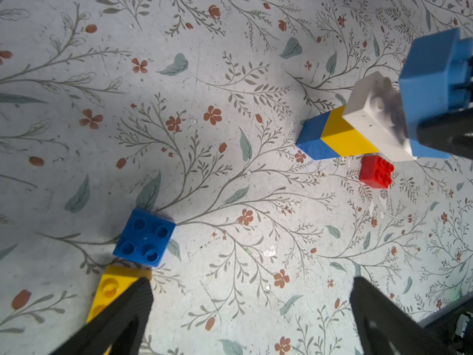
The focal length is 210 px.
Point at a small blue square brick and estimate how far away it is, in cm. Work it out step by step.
Location: (142, 245)
Endpoints: (123, 230), (166, 248)
Size in pixels = √((166 - 123)² + (248 - 230)²) = 47 px
Actual size ≈ 3.1 cm
Distance from the camera = focal length × actual size / size in pixels = 210 × 3.1 / 47 = 13.9 cm
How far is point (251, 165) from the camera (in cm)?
20.7
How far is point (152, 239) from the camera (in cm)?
15.1
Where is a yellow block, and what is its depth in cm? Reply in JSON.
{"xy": [341, 137], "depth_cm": 17.7}
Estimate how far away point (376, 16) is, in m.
0.299
